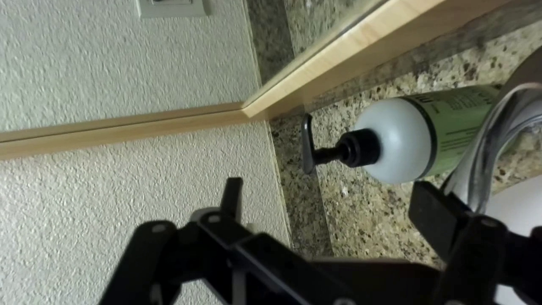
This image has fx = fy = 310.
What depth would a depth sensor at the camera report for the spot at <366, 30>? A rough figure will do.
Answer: About 191 millimetres.
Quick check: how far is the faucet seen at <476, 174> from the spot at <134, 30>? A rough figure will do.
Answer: About 540 millimetres.
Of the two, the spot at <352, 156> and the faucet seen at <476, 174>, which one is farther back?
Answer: The spot at <352, 156>.
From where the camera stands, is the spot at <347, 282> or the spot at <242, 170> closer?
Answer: The spot at <347, 282>.
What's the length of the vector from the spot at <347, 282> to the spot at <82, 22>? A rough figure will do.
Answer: About 571 millimetres.
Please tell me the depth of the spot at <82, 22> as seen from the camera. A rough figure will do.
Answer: About 491 millimetres.
